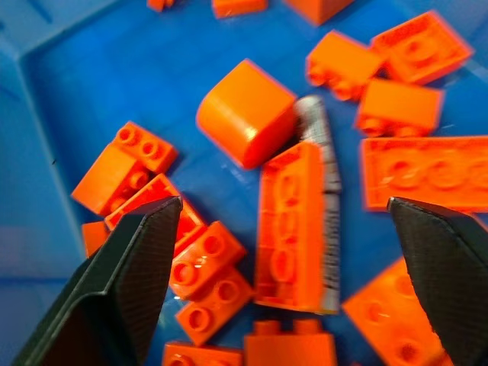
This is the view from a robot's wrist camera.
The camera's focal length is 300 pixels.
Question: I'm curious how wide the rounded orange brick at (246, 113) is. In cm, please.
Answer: 4.0 cm or so.

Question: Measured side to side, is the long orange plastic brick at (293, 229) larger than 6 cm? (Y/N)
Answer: N

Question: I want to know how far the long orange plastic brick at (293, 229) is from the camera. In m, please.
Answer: It's 0.119 m away.

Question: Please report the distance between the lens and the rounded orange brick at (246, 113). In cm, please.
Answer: Approximately 12.8 cm.

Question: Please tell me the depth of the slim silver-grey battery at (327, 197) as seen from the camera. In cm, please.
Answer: It's 12.5 cm away.

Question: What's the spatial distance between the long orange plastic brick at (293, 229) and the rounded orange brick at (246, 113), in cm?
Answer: 5.2 cm

